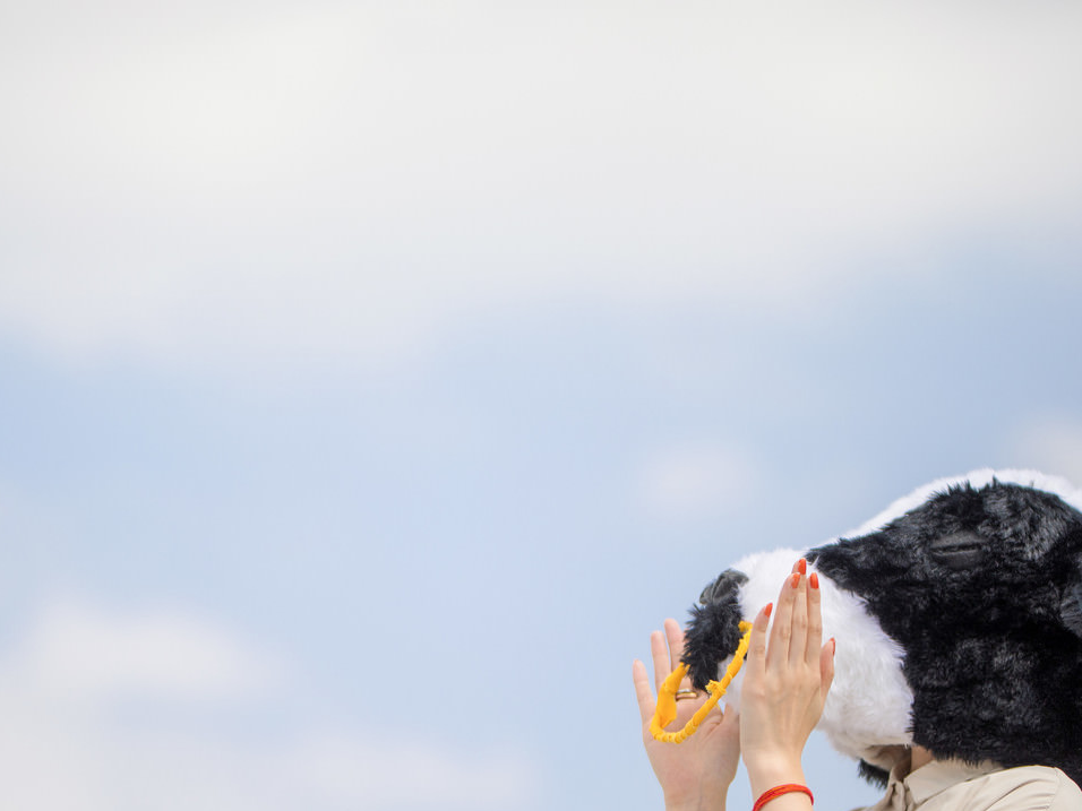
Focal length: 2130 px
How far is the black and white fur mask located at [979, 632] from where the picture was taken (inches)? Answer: It's about 70.8 in away.
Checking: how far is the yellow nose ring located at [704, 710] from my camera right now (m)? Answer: 1.889 m or so.
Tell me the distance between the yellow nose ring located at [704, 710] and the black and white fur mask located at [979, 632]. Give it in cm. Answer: That's roughly 25.0 cm.
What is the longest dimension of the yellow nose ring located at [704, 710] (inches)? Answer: I'd guess 5.2 in.
